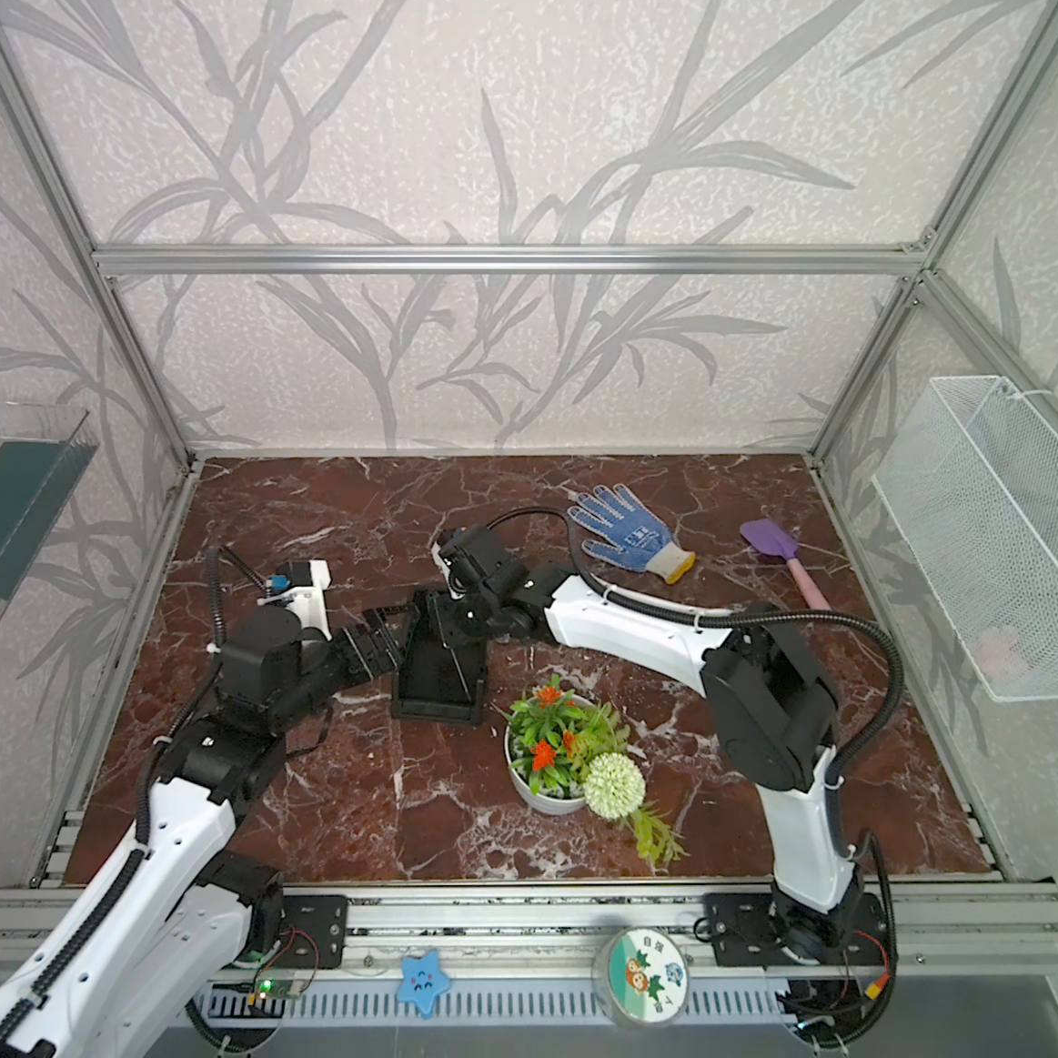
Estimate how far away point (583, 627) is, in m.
0.639
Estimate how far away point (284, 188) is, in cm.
90.8
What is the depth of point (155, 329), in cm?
106.7
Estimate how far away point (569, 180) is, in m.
0.908
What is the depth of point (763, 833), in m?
0.826
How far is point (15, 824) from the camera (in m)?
0.830
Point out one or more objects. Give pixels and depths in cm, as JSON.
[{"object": "black plastic bin", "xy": [439, 678], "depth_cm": 96.7}, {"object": "aluminium front rail", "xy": [391, 915], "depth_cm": 77.3}, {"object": "blue dotted work glove", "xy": [638, 540], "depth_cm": 110.8}, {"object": "potted artificial flower plant", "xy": [564, 758], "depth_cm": 72.4}, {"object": "purple pink silicone spatula", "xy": [765, 534], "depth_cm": 111.2}]
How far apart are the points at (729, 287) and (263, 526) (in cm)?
84.5
